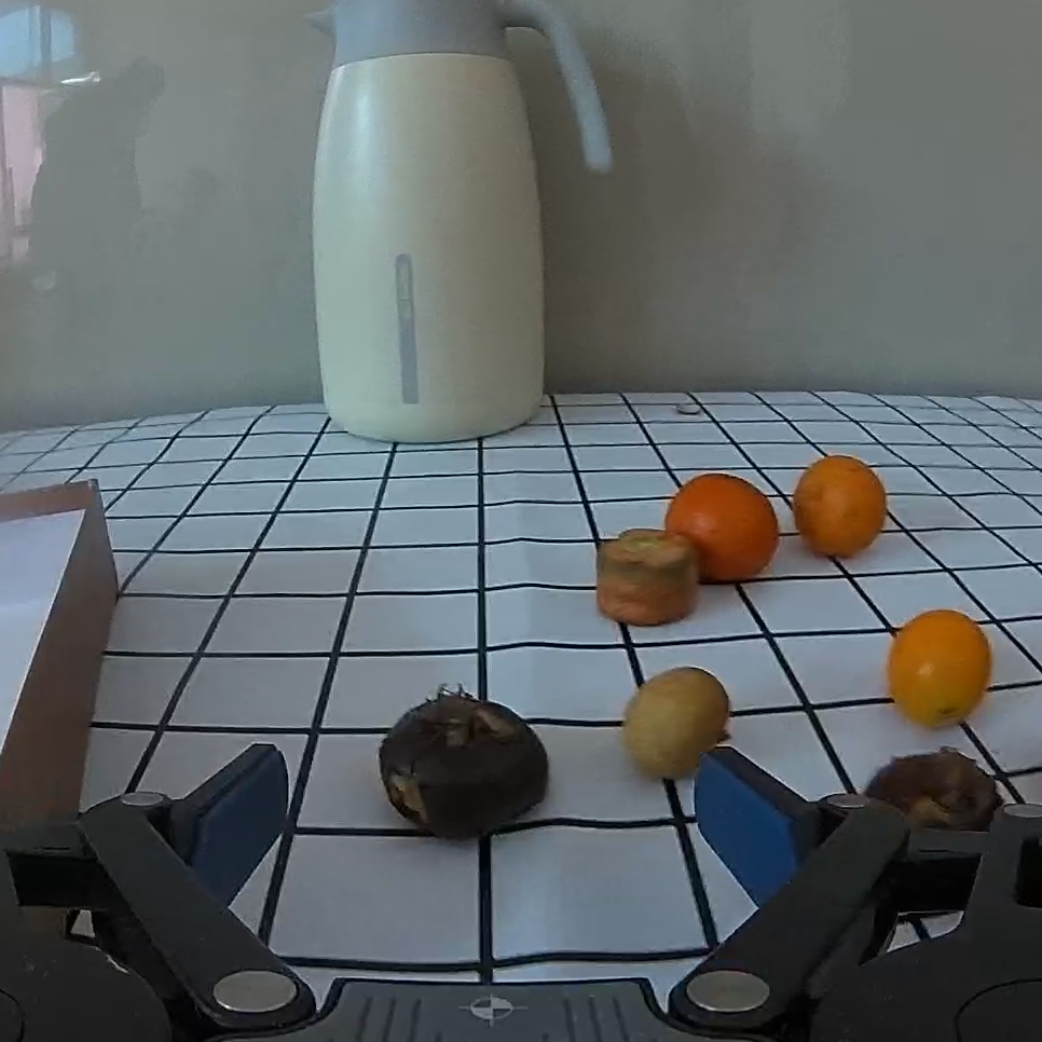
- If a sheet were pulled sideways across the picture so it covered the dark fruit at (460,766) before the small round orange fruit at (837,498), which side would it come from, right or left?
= left
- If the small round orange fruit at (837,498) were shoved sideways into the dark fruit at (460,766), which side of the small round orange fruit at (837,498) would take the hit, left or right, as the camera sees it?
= left
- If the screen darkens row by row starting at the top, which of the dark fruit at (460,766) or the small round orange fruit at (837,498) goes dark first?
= the small round orange fruit
